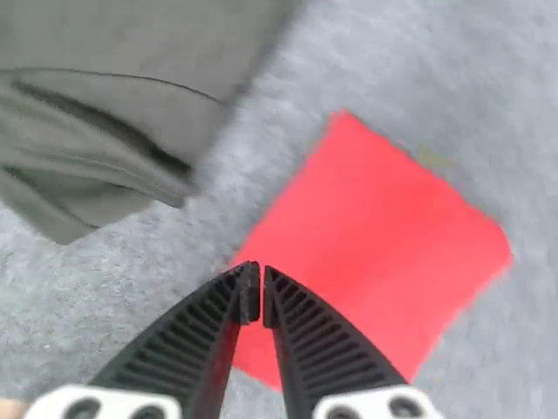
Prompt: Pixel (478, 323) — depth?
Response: 314 mm

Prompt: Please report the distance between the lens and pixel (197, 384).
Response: 82 mm

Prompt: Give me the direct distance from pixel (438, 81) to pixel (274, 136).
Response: 115 mm

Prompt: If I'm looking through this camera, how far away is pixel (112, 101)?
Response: 226 mm

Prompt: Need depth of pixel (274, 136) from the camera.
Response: 248 mm

